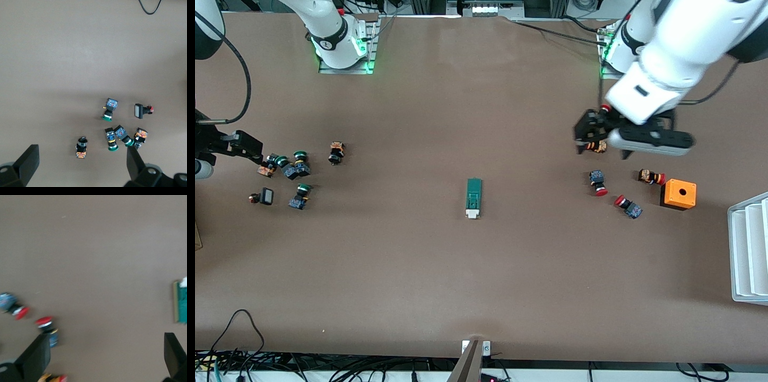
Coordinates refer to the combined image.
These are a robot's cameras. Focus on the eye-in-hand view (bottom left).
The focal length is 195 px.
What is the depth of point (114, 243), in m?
0.57
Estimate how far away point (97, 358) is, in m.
0.55
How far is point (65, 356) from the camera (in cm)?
53.3
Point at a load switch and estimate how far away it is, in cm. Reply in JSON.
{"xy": [186, 301], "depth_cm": 56.3}
